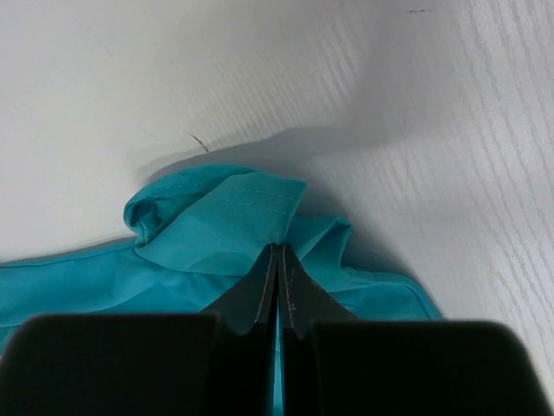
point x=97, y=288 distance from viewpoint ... 11.4 inches
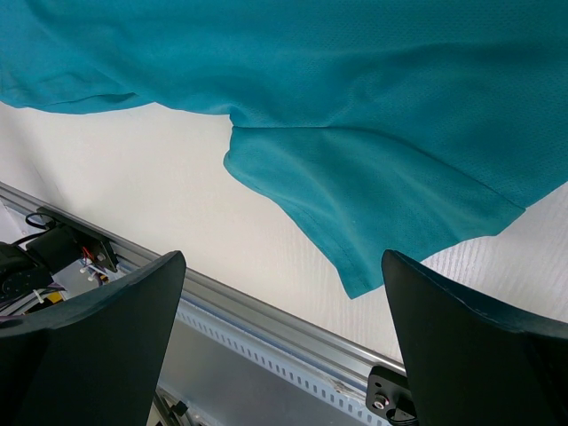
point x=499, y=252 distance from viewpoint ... 7.7 inches
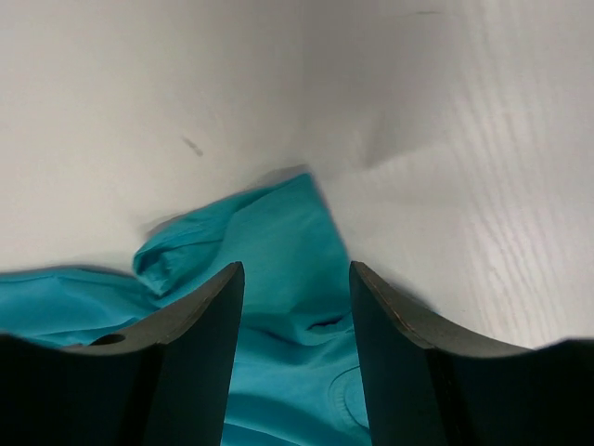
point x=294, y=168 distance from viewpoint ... 7.1 inches
